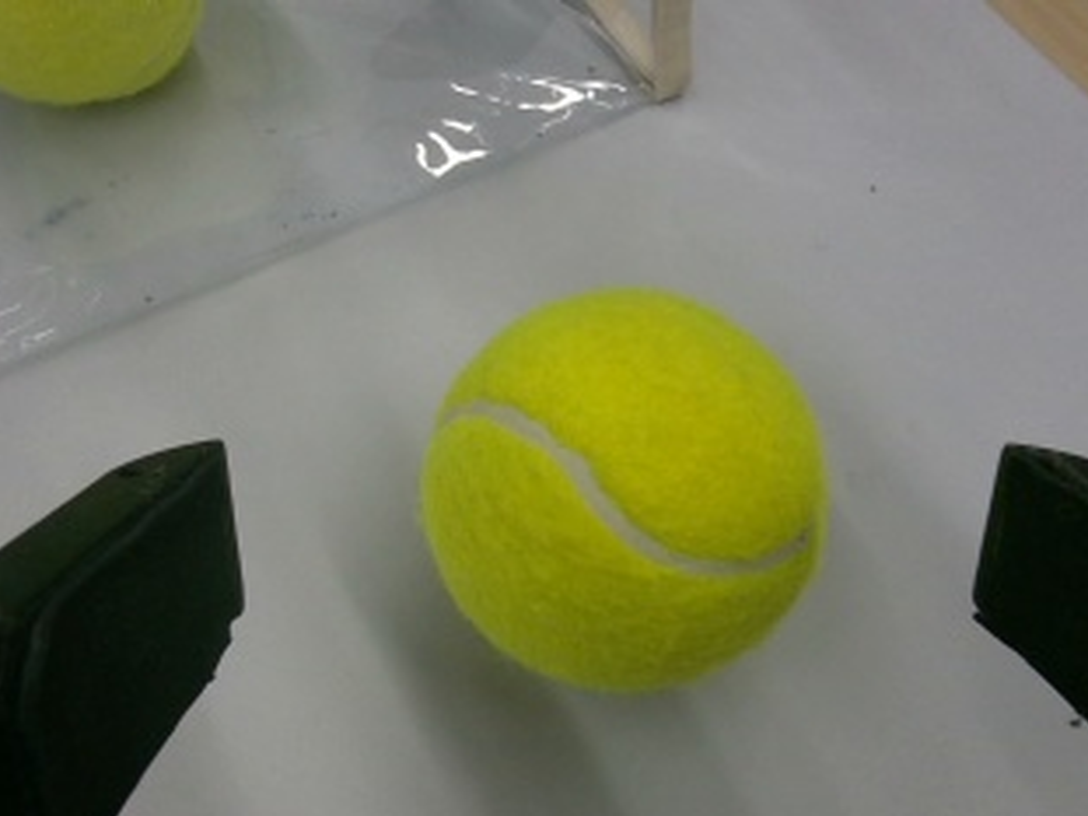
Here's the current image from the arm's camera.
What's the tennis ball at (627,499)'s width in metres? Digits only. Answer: 0.059
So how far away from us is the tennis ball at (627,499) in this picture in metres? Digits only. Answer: 0.099
